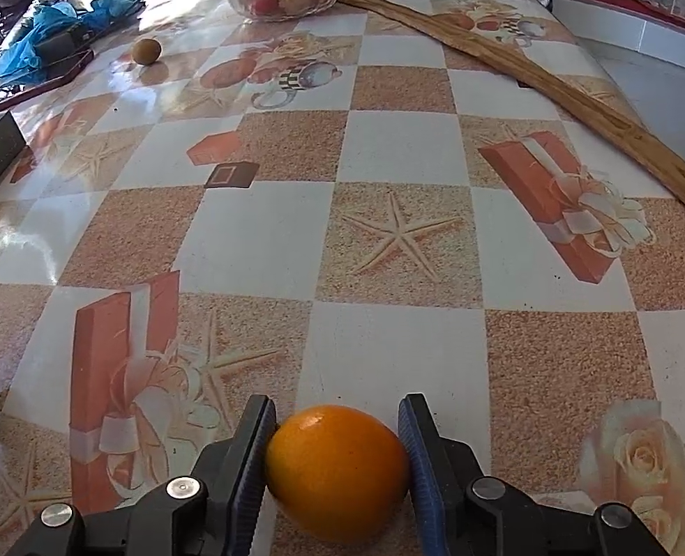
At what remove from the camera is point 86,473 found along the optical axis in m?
0.118

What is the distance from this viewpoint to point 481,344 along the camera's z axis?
140 mm

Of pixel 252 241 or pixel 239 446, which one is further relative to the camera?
pixel 252 241

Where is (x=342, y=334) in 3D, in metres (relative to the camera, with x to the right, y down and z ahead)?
(0.000, 0.019, 0.147)

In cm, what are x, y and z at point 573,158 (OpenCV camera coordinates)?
(12.1, -6.4, 19.7)

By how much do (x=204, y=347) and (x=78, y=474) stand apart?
67 millimetres

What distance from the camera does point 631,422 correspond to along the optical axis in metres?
0.114

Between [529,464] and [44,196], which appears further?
[44,196]

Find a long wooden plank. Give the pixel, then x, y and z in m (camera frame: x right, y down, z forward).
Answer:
(541, 77), at (0.127, -0.129, 0.233)

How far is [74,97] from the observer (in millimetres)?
313

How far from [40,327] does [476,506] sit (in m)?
0.185

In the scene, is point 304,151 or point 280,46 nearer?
point 304,151

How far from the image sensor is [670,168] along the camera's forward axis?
0.172 metres

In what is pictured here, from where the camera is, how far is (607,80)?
248mm

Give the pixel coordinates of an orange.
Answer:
[337,476]

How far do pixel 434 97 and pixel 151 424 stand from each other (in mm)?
228

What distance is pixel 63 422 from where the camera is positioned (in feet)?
0.427

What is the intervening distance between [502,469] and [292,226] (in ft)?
0.407

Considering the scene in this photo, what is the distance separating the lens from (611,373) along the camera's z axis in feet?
0.414
